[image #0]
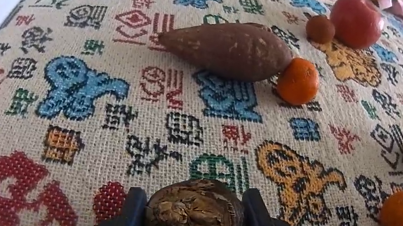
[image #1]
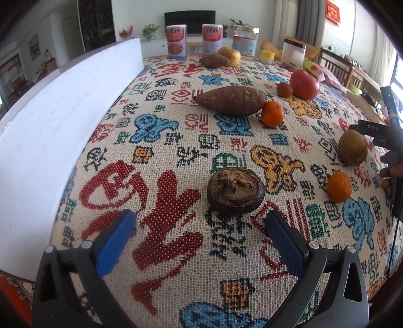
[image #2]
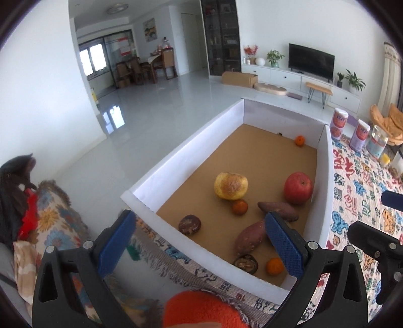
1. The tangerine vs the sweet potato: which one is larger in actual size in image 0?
the sweet potato
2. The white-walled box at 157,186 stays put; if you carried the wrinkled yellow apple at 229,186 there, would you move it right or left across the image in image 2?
left
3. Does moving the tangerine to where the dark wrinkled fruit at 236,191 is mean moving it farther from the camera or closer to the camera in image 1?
closer
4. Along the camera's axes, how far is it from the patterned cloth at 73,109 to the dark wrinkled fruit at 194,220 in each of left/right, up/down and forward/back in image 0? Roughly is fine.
right by 3 inches, down by 2 inches, back by 2 inches
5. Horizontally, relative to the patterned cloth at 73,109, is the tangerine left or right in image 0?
right
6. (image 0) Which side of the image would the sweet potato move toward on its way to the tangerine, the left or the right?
right
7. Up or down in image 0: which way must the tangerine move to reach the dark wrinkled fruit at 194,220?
down
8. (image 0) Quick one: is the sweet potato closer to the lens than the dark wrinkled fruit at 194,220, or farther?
farther
